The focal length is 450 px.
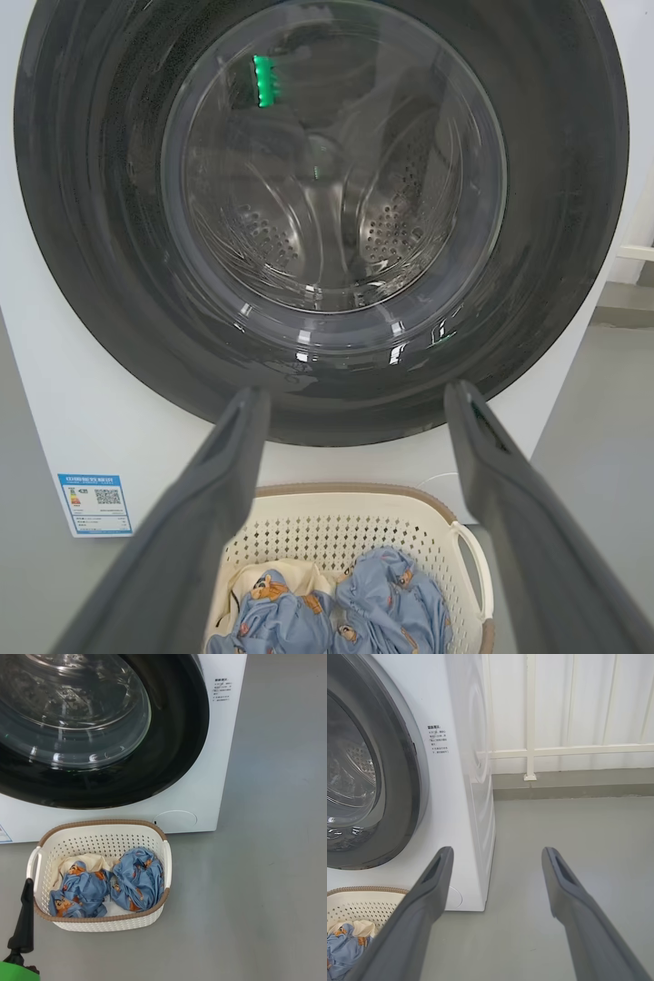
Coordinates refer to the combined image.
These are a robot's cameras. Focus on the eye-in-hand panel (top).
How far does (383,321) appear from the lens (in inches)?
18.74

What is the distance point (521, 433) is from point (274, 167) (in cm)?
42.3

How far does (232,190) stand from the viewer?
16.26 inches

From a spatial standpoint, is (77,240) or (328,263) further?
(328,263)

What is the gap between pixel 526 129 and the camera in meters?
0.334

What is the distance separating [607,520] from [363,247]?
23.89 inches

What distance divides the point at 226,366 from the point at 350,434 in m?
0.143

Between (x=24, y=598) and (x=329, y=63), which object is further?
(x=24, y=598)

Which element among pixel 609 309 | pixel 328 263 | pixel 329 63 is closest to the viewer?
pixel 329 63

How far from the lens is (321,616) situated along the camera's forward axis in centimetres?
48.3

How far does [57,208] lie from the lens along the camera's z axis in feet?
1.152

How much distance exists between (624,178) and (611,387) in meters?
0.856

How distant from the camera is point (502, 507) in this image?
7.5cm

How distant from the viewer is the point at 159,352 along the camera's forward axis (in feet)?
1.367

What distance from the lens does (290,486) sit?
20.78 inches

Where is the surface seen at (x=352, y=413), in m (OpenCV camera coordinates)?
(0.025, 0.089, 0.456)

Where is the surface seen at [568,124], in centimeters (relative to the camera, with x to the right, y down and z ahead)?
(18.7, -15.7, 32.4)

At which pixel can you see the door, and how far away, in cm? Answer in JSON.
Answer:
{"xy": [89, 228], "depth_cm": 36.4}
